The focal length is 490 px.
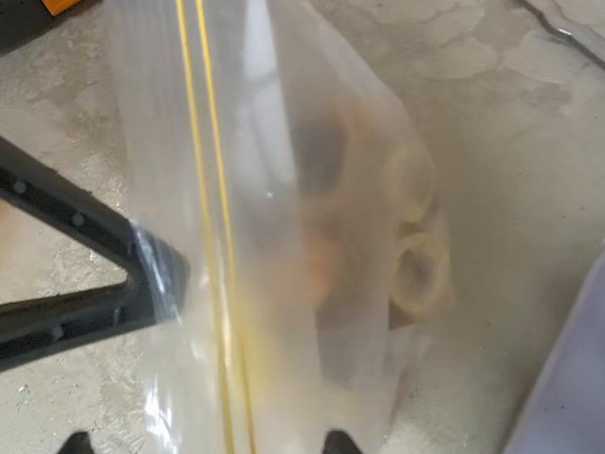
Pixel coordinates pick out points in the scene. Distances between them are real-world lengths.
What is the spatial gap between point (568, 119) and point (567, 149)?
0.054 ft

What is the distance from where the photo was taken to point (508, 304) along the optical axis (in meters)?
0.248

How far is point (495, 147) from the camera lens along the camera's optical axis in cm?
27.4

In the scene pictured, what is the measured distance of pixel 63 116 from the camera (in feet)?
0.967

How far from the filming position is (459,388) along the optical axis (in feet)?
0.776

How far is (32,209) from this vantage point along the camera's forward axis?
0.101 meters

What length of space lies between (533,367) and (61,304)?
202mm

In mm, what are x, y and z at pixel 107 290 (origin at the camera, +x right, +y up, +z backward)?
(-52, -16, -123)

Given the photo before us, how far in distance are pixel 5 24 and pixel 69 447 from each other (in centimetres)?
31.1

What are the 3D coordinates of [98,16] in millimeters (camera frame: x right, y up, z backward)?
(-147, 142, -321)

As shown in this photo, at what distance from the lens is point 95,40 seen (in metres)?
0.315

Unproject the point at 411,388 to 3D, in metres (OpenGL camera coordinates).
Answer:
(0.045, -0.065, -0.237)

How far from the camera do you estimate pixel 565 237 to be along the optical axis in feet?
0.842

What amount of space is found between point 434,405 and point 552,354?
5.1cm

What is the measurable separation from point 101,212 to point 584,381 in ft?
0.689

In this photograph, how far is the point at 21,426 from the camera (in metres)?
0.234

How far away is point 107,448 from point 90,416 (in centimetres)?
1.7

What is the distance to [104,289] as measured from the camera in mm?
123
